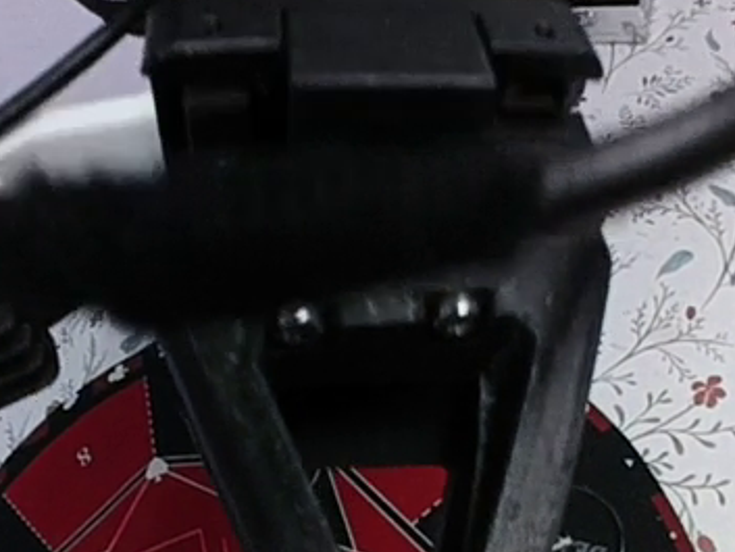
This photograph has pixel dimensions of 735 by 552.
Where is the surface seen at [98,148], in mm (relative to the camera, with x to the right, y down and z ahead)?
(-45, -22, 114)

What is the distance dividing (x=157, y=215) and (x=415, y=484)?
0.277m

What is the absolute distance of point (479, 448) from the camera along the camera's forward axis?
100mm

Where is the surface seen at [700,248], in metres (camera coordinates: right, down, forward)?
(0.187, -0.017, 0.371)

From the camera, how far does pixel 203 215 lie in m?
0.092

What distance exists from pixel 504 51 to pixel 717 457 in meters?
0.273

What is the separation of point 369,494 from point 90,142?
0.271 m

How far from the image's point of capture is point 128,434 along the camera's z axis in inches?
16.77

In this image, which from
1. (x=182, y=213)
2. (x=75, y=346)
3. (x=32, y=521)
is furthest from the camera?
(x=75, y=346)

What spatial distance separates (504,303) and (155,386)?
0.387 m

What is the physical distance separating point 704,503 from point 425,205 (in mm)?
260

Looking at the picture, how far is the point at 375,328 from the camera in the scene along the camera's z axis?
0.094 metres

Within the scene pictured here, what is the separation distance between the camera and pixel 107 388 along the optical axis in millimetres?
458

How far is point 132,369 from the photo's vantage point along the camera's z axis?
0.462 m

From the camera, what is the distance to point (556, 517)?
0.090 m

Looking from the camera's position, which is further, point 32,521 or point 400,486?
point 32,521

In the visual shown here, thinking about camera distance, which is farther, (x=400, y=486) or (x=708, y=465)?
(x=400, y=486)

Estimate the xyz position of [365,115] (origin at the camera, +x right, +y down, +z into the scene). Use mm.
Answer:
(0, -20, 89)

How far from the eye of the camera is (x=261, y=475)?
8.8cm

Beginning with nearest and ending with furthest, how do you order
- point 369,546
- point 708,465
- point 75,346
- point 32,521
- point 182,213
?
point 182,213, point 708,465, point 369,546, point 32,521, point 75,346

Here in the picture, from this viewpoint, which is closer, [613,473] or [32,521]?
[613,473]

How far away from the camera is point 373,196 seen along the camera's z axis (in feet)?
0.314

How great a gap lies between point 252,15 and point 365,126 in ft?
0.069
